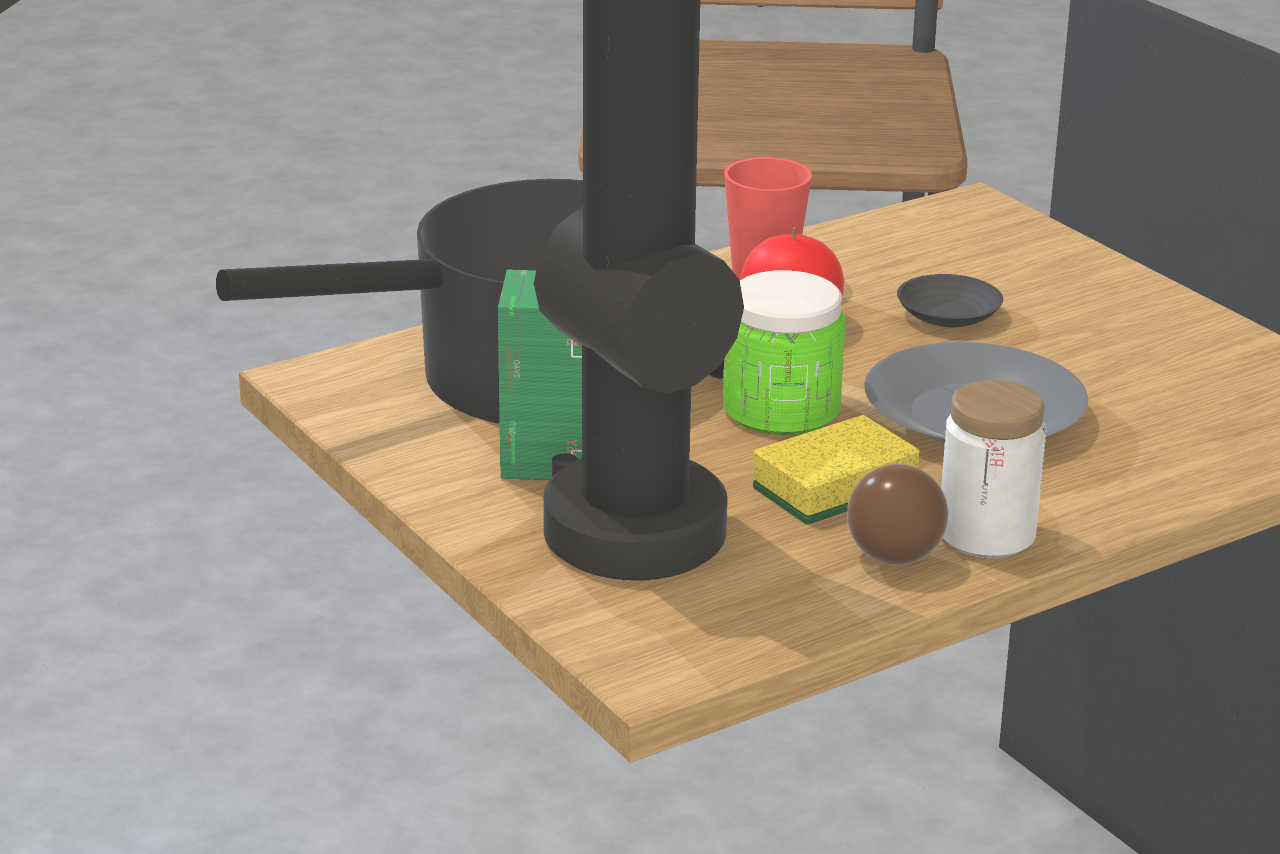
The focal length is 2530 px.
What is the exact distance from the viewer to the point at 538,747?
8.594 feet

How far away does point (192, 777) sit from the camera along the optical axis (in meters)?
2.566

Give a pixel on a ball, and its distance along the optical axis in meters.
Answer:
(897, 514), 1.635 meters

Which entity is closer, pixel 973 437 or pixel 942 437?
pixel 973 437

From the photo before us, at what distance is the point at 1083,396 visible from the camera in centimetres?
184.9

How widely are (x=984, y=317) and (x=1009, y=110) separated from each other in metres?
2.360

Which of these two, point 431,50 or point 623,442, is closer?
point 623,442

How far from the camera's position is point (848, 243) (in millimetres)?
2141

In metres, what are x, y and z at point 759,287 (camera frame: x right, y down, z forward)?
(0.086, -0.101, 1.829)

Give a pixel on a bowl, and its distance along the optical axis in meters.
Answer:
(949, 299), 2.034 meters

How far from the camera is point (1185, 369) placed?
1938mm

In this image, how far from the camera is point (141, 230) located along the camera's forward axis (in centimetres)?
378.2

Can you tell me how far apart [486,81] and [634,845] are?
215.5 cm

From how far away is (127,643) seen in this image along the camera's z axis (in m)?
2.784

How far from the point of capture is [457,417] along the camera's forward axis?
6.081ft

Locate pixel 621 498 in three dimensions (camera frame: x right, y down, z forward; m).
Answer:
(-0.012, 0.047, 1.653)

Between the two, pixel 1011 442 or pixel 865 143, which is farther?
pixel 865 143

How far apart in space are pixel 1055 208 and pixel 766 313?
63.3 centimetres

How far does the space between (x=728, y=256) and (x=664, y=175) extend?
0.570 meters
